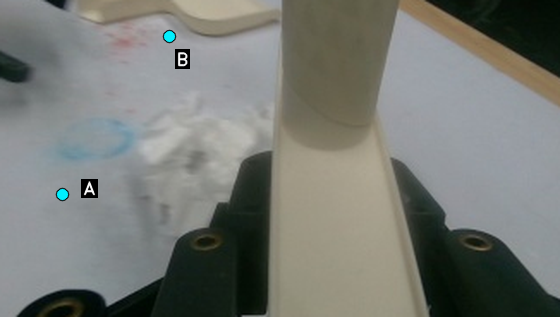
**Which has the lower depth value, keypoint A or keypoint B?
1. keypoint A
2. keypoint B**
1

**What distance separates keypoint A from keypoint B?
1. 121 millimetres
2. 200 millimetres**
2

